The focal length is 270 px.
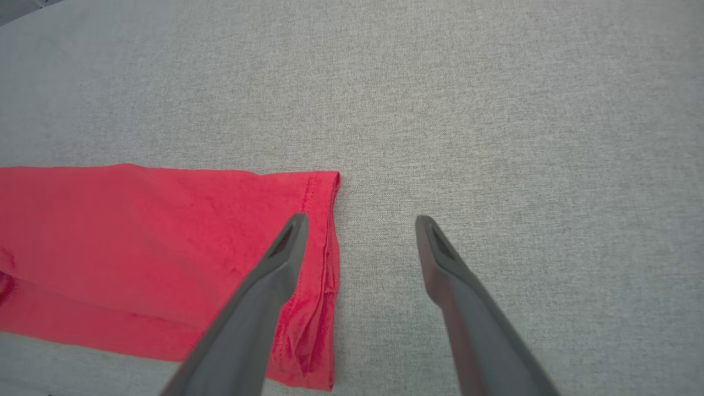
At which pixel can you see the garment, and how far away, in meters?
(165, 247), 0.177 meters

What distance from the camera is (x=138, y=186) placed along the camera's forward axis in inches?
7.73

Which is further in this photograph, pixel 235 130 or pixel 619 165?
pixel 235 130

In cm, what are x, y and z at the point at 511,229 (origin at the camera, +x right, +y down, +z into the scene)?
(9.3, 1.9, 15.4)

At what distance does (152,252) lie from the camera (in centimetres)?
17.9

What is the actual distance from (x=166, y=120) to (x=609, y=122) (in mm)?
317

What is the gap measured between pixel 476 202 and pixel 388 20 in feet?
0.51

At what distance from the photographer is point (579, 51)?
177 mm

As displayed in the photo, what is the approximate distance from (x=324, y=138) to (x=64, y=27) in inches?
15.51

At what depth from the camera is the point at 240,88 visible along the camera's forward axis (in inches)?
8.38

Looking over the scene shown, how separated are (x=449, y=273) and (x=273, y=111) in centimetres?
17.3

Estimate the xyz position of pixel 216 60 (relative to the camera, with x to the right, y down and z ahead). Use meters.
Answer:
(-0.115, -0.116, 0.227)

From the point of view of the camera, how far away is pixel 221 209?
7.07 inches

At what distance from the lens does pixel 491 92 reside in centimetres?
17.7

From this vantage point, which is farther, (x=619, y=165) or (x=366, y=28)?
(x=366, y=28)

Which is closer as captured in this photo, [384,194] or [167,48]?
[384,194]

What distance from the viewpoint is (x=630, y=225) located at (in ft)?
0.48

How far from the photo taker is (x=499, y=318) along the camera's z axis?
6.4 centimetres
